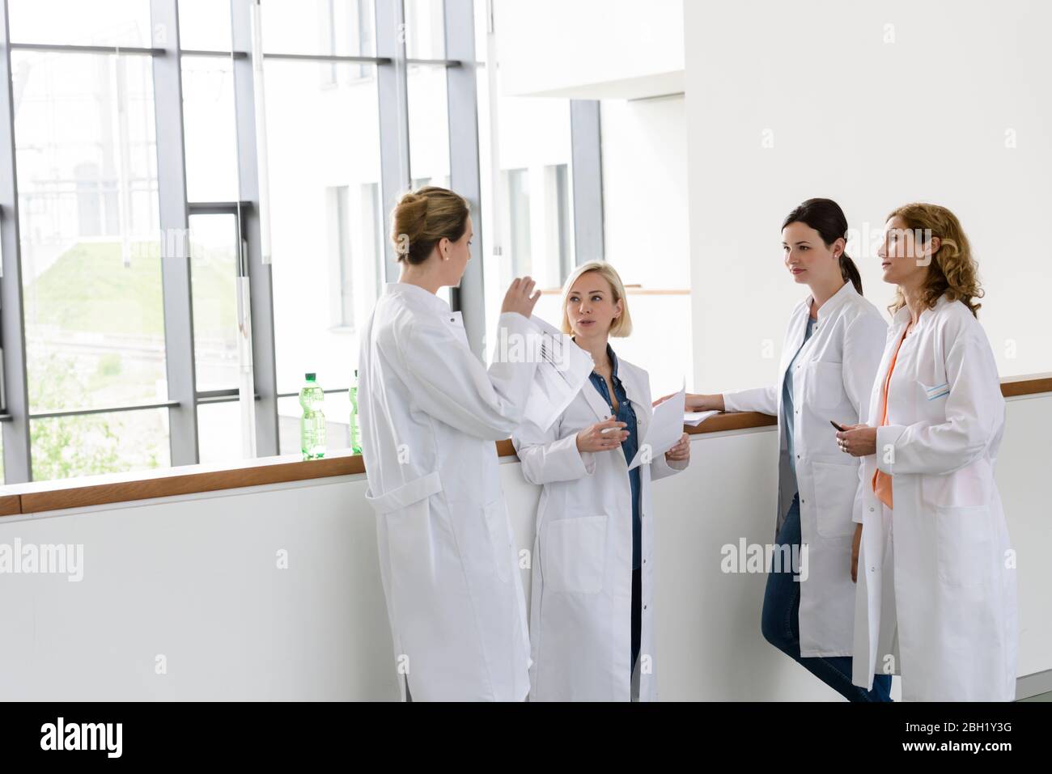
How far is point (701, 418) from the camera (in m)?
3.238
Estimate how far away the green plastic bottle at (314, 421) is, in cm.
291.4
